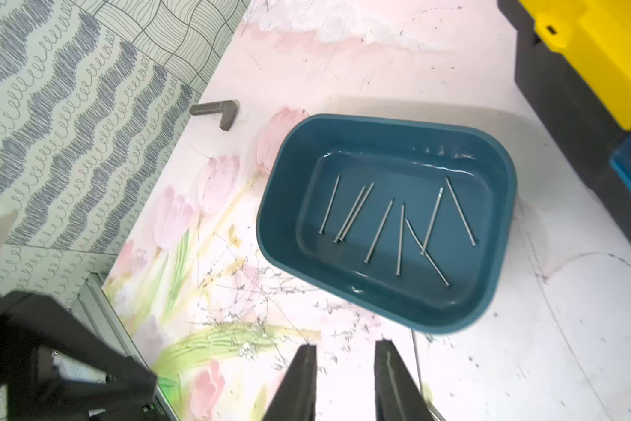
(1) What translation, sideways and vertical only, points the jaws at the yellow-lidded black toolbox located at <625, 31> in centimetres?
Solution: 13.3 centimeters to the right and 9.1 centimeters up
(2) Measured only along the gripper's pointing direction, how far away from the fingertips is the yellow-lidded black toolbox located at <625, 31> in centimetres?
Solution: approximately 9.2 centimeters
